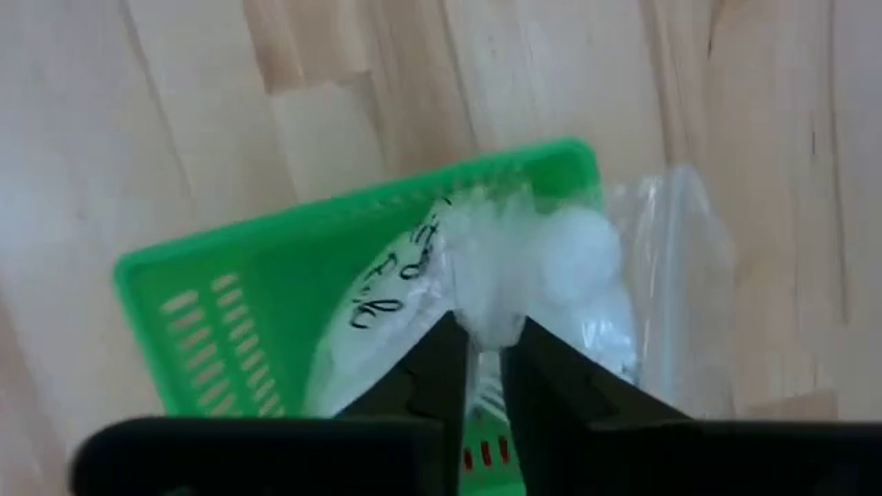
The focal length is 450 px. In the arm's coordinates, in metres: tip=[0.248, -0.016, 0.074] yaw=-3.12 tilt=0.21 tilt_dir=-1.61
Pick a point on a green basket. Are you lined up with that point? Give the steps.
Green basket: pixel (230, 291)
Where the gripper would land: (462, 263)
Error right in the picture ≈ -0.096 m
Error up in the picture ≈ -0.009 m
Picture right, in the arm's axes = (cos(yaw), sin(yaw)) = (cos(-3.12), sin(-3.12)) = (-1.000, -0.022)
Picture up, in the arm's axes = (-sin(yaw), cos(yaw)) = (0.022, -1.000)
Move = error right · picture right + error up · picture up = -0.096 · (-1.000, -0.022) + (-0.009) · (0.022, -1.000) = (0.096, 0.011) m
Goal = tip + move = (0.248, -0.016) + (0.096, 0.011) = (0.344, -0.005) m
Length of the move = √(0.096² + 0.011²) = 0.097 m
Lined up (within 0.02 m)? 0.097 ≥ 0.02, so no
